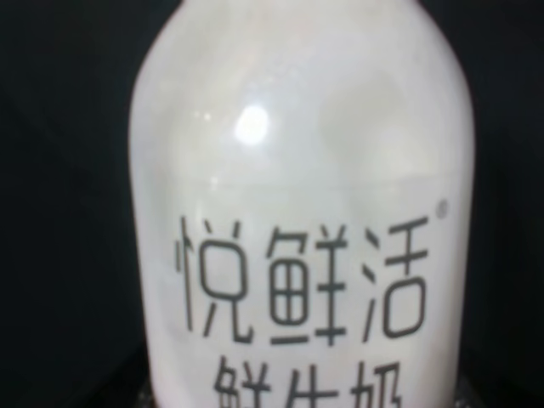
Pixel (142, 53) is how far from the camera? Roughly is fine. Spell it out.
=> two hundred thirty-seven millimetres
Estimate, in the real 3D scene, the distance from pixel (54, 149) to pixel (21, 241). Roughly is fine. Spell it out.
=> forty-seven millimetres
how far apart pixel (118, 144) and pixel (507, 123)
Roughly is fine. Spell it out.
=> one hundred seventy-nine millimetres
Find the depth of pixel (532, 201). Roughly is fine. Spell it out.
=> two hundred forty-four millimetres
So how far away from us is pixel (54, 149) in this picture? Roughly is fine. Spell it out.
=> two hundred forty-one millimetres
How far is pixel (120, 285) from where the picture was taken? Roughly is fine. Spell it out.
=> two hundred forty-seven millimetres
